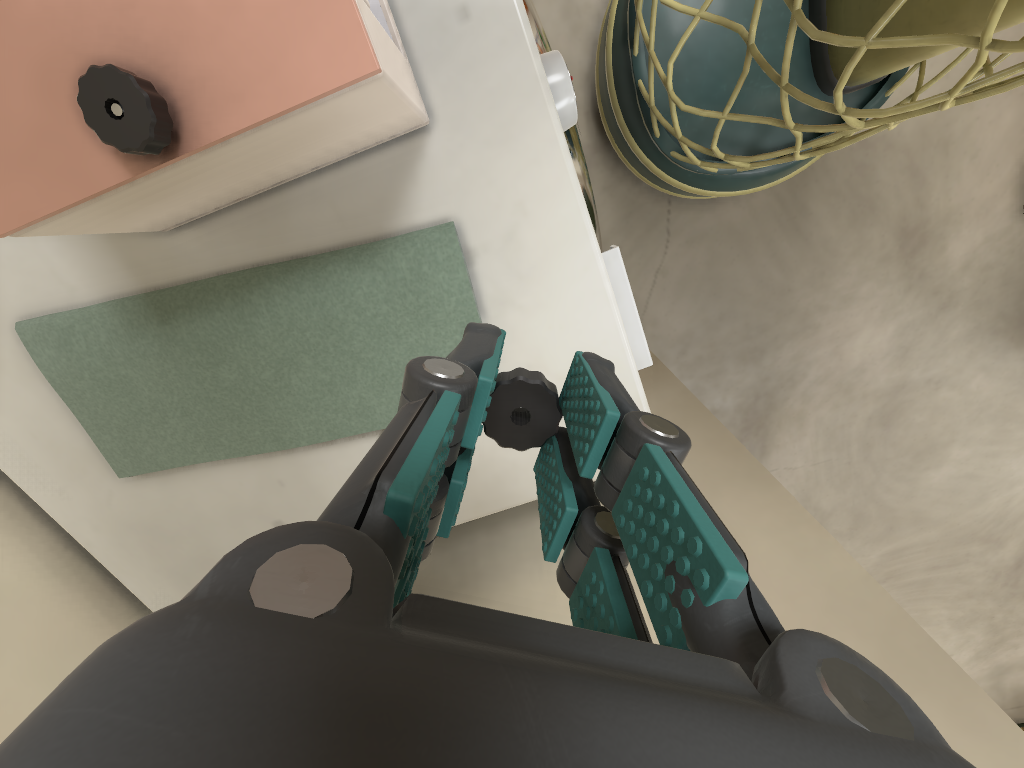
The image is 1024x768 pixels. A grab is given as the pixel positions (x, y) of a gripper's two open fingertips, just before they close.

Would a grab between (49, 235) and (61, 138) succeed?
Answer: No

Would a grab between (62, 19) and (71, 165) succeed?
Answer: No

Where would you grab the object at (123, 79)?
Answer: [[132, 38], [147, 185]]

